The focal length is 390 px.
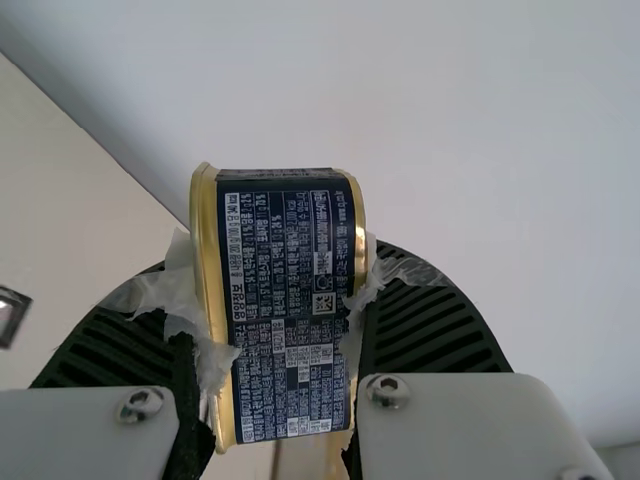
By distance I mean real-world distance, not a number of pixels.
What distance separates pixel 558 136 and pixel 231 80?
39.9 cm

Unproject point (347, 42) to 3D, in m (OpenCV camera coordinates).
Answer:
(0.030, -0.207, 0.421)

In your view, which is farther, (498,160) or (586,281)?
(586,281)

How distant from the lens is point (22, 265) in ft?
1.270

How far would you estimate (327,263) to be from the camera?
10.4 cm

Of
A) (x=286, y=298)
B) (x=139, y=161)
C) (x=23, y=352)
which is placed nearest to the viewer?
(x=286, y=298)

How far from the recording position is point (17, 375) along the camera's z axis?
0.381 m

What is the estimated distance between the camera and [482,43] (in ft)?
1.298

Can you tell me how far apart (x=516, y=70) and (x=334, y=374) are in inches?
16.58

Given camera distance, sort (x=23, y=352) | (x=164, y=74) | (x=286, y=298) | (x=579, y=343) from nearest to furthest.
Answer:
1. (x=286, y=298)
2. (x=23, y=352)
3. (x=164, y=74)
4. (x=579, y=343)

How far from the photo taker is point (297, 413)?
11.5 cm

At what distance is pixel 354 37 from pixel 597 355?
31.10 inches

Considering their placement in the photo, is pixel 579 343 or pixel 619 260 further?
pixel 579 343

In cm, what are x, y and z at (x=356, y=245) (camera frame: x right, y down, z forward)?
(1.0, 0.3, 10.4)

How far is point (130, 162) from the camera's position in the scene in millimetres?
552

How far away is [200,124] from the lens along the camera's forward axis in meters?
0.519

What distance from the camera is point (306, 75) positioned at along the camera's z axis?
1.480ft

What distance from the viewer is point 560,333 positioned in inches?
29.55

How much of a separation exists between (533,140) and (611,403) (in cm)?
81.8

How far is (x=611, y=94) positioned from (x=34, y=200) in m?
0.625

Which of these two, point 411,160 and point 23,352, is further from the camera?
point 411,160

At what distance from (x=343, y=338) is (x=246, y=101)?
43.6cm

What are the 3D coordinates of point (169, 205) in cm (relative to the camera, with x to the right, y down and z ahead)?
(-23.8, -4.4, 61.5)
